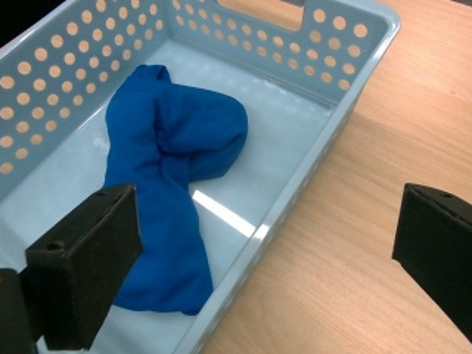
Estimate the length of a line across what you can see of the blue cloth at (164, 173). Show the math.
Physical span ≈ 14.0 cm
Edge pixels: (135, 308), (184, 86)
Span in pixels = √((184 − 135)² + (308 − 86)²) = 227 px
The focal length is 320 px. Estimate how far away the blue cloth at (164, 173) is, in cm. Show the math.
Distance = focal length × physical span / span in pixels = 320 × 14.0 / 227 = 19.7 cm
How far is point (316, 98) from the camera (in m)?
0.26
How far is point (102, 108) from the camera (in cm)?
28.0
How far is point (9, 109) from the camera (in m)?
0.22
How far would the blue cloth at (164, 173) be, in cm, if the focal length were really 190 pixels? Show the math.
Distance = focal length × physical span / span in pixels = 190 × 14.0 / 227 = 11.7 cm
